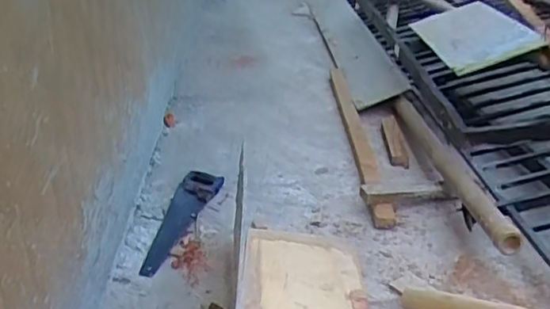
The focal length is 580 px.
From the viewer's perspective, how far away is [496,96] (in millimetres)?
2199

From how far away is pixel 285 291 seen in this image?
1.284 metres

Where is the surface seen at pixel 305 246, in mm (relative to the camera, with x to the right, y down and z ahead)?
(74, 224, 1421)

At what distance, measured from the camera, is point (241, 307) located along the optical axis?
1224 mm

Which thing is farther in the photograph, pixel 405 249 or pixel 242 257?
pixel 405 249

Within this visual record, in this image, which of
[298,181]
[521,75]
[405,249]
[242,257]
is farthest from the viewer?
[521,75]

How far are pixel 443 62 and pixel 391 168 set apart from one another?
0.378 metres

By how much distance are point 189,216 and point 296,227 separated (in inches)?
10.94

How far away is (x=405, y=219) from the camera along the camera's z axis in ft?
5.217

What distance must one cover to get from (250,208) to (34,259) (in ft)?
2.387

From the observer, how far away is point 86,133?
1.065 m

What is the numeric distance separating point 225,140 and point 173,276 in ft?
1.672

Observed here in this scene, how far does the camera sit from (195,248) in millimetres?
1440

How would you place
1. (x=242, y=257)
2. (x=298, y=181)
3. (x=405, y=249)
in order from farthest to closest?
1. (x=298, y=181)
2. (x=405, y=249)
3. (x=242, y=257)

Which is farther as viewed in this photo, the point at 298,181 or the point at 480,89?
the point at 480,89

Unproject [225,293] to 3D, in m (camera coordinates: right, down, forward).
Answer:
(-0.114, 0.319, 1.340)

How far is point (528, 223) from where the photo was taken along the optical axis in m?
1.515

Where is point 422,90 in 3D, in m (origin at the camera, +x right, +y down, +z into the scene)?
(0.427, -0.186, 1.700)

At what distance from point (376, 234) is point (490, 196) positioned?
1.140 feet

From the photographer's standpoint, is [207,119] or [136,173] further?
[207,119]

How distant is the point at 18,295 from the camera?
0.811 metres

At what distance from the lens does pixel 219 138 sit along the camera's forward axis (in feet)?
5.700

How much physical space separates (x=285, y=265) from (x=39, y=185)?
639mm
